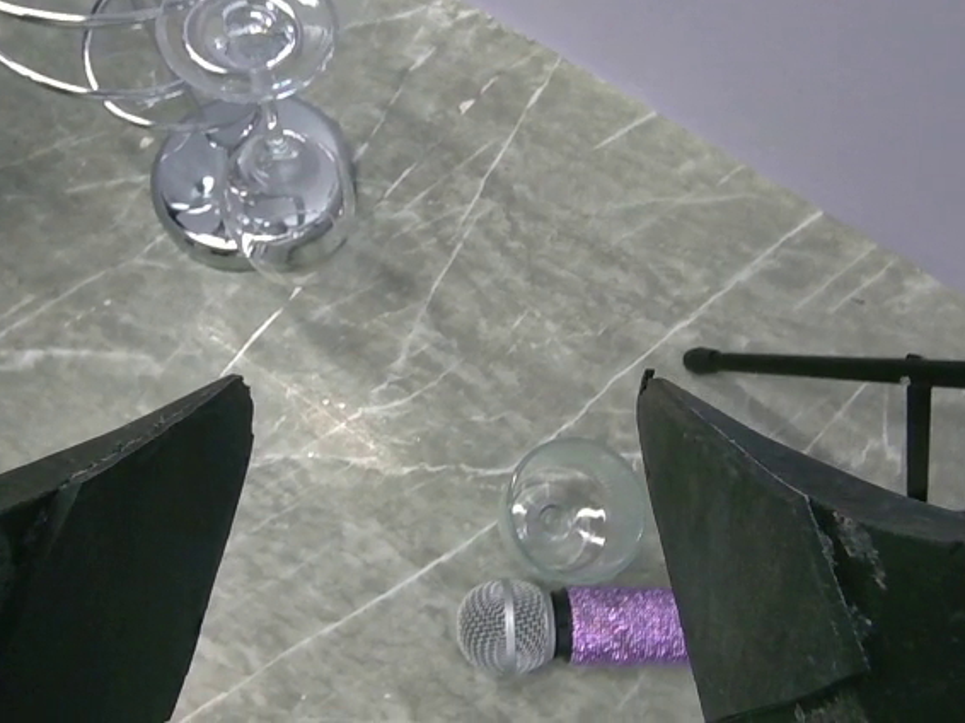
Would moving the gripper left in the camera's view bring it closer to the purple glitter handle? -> no
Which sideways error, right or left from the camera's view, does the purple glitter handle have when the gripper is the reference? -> right
